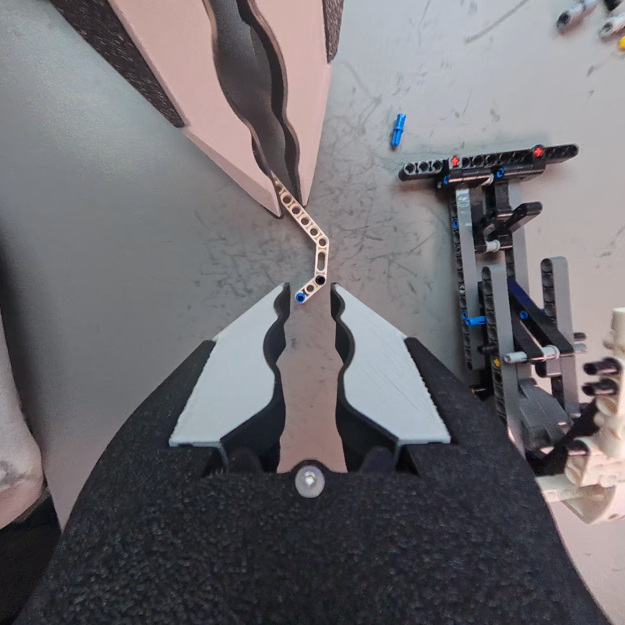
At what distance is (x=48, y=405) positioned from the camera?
17.1 centimetres

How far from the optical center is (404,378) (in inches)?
3.13

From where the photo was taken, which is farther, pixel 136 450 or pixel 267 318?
pixel 267 318

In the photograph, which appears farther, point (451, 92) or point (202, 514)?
point (451, 92)

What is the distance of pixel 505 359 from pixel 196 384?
0.144m

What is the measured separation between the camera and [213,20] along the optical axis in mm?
82

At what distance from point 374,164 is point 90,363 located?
21.8 centimetres

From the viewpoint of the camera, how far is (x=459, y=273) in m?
0.163

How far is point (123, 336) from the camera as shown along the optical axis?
0.548 ft

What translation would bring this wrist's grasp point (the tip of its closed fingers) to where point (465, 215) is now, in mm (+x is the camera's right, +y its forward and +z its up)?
(91, 3, 44)

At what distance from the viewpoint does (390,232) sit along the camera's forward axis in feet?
0.546

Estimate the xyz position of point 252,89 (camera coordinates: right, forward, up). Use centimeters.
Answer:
(-3.4, 14.8, 12.6)

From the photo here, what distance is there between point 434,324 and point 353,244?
0.256 ft

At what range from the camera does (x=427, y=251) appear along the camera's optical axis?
170mm

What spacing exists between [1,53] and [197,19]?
147 millimetres

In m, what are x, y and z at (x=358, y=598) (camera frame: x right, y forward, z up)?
(0.007, 0.038, -0.042)

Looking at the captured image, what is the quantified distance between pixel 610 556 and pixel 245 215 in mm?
396

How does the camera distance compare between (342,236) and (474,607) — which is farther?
(342,236)

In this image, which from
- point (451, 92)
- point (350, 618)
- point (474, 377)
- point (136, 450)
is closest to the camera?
point (350, 618)

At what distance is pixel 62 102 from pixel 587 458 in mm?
306

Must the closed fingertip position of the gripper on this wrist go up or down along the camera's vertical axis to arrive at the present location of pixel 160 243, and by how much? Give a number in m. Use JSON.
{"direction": "up", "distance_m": 0.028}

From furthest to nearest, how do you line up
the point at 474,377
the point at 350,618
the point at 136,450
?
the point at 474,377
the point at 136,450
the point at 350,618

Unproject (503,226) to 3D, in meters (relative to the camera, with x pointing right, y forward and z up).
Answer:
(0.113, 0.155, 0.051)

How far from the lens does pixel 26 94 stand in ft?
0.465

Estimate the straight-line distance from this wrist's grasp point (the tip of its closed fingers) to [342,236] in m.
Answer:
0.040

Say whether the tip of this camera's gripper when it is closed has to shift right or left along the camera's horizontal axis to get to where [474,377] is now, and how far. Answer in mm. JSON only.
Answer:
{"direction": "right", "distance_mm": 114}

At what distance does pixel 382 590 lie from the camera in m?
0.039
